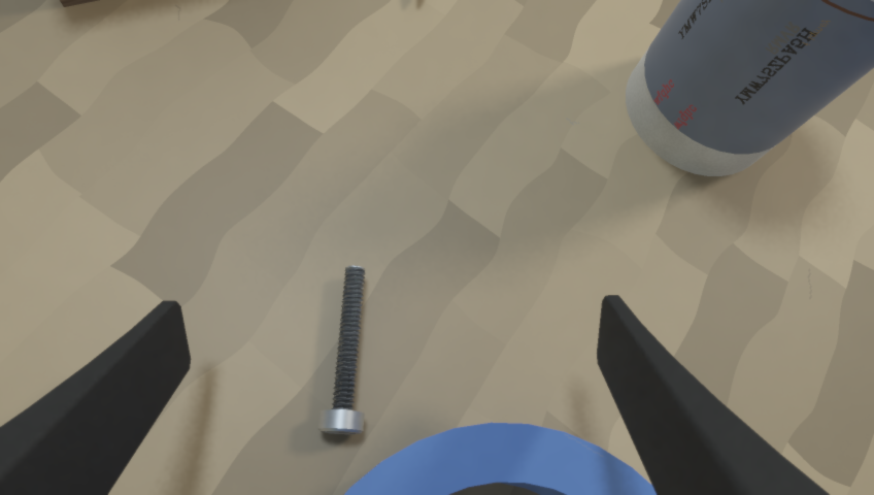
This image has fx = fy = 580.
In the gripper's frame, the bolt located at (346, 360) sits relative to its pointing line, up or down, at 17 millimeters down.
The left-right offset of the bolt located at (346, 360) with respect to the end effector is 13 millimeters to the left.
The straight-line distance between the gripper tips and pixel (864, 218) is 176 millimeters.
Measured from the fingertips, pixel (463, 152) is 79 millimeters away.
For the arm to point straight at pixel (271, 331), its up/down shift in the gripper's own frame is 14 millimeters down.
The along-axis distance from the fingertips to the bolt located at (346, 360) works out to 14 millimeters.
